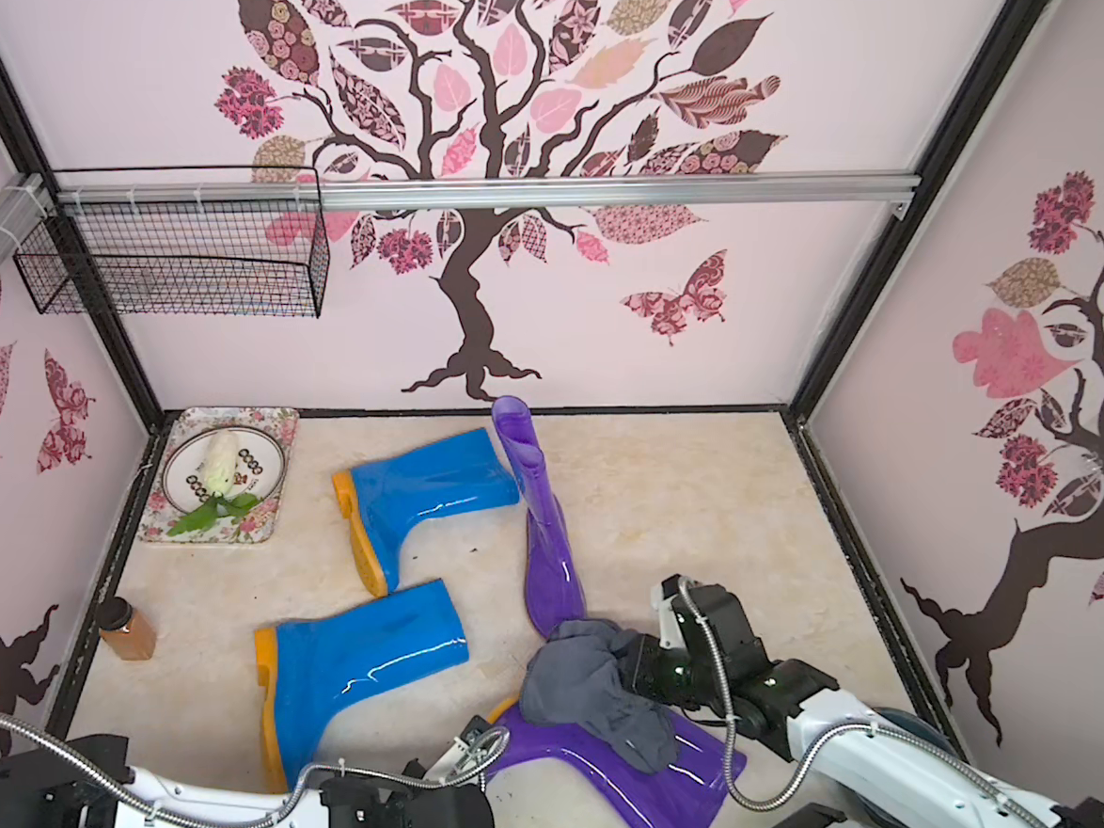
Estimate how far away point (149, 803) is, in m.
0.462
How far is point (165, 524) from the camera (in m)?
1.073
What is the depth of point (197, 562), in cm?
103.9
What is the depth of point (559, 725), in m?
0.797
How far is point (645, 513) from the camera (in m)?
1.093
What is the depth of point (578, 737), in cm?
81.1
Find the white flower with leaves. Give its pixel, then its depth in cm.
(220, 453), 110.8 cm
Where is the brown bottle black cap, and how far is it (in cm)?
(129, 633), 87.6 cm
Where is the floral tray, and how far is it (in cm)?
(165, 515), 108.6 cm
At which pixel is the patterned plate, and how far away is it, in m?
(260, 465), 1.142 m
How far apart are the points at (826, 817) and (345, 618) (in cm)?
61.1
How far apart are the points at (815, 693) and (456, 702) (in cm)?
44.6
